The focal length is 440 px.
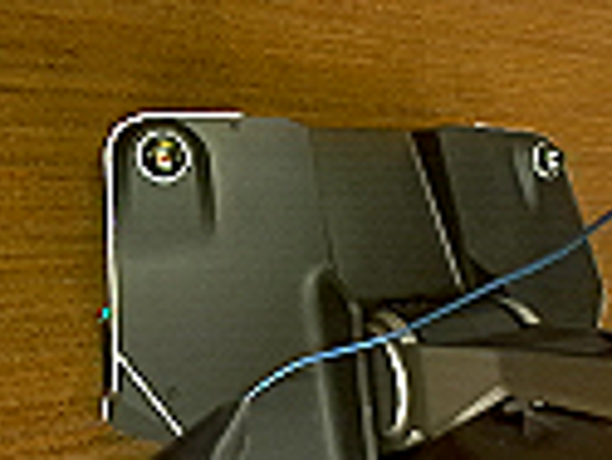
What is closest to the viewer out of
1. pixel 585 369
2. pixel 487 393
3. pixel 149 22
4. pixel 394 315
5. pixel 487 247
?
pixel 585 369

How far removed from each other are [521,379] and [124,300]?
0.35m

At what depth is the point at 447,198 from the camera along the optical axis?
0.59 m

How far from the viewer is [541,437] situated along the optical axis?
1.079ft

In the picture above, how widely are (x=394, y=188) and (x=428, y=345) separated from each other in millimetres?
276

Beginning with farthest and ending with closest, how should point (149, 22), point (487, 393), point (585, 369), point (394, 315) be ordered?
1. point (149, 22)
2. point (394, 315)
3. point (487, 393)
4. point (585, 369)

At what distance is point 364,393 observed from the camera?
425mm

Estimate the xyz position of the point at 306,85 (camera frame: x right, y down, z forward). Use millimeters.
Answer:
(0, -262, 804)

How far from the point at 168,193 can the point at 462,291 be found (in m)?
0.38

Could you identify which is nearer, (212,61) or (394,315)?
(394,315)

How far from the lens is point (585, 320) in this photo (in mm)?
610

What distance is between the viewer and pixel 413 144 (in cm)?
64.6

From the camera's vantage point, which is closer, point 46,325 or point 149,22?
point 46,325

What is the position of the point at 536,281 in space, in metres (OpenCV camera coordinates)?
(0.310, 0.069, 0.597)

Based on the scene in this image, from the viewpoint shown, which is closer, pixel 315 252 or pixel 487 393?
pixel 487 393

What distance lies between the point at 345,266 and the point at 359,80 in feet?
1.65

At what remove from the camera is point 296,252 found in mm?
484

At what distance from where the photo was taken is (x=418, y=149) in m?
0.64

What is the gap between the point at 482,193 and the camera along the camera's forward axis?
0.61 meters

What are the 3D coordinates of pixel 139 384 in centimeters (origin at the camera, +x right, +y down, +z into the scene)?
(-15.2, 14.1, 40.5)

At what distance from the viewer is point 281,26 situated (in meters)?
0.85

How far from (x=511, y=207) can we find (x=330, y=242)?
0.27 m

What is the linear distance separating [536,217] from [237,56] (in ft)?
1.91
